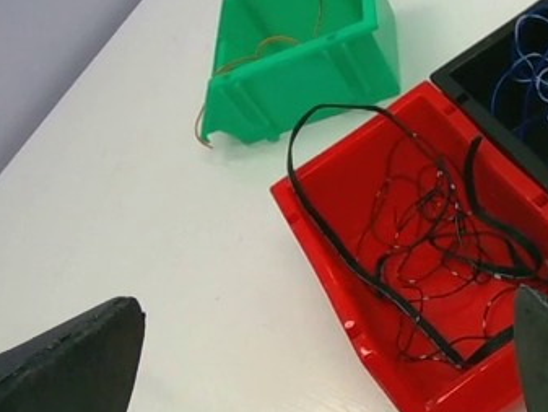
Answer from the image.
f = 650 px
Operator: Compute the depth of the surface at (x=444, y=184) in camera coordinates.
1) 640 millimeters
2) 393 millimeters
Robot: 2
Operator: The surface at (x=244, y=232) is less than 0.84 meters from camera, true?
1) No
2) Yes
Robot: 2
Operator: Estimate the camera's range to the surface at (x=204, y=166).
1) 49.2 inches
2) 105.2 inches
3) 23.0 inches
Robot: 3
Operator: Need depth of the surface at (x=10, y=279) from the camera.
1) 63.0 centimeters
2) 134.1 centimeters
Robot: 1
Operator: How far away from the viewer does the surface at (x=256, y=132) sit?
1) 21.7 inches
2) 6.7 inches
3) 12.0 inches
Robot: 1
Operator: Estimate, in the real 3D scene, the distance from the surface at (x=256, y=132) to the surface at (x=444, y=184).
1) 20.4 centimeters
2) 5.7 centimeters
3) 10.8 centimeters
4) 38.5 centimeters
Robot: 1
